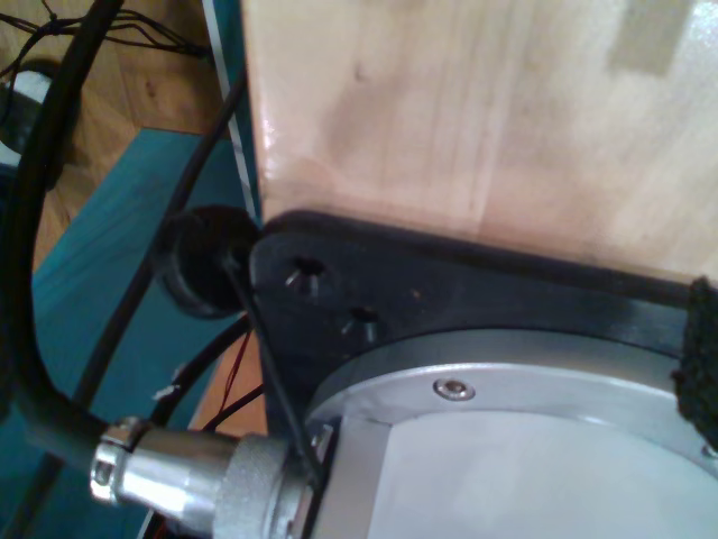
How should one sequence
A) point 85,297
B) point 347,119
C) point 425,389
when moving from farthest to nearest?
point 85,297 → point 425,389 → point 347,119

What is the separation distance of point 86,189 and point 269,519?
126.9 centimetres

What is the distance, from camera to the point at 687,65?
0.095 m

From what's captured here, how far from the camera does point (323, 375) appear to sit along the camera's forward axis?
164mm

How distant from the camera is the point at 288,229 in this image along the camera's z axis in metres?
0.130

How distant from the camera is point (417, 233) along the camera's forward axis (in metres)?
0.128

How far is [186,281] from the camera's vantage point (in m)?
0.144

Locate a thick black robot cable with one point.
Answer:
[19,281]

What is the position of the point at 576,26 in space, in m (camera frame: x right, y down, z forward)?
(0.030, -0.034, 0.094)

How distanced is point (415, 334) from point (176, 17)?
963 mm

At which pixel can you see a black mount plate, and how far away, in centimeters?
(370,292), 13.7 centimeters

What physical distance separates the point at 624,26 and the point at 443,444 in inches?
3.26

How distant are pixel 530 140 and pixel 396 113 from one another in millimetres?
22

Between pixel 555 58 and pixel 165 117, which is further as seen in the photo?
pixel 165 117

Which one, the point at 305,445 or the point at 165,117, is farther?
the point at 165,117

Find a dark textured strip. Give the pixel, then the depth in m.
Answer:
(701, 359), 0.125 m

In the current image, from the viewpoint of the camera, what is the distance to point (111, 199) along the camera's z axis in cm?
104.9

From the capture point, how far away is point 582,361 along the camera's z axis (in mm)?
127

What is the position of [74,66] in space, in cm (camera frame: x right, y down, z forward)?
(-10.4, -7.6, 25.4)

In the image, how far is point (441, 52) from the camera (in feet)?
0.332
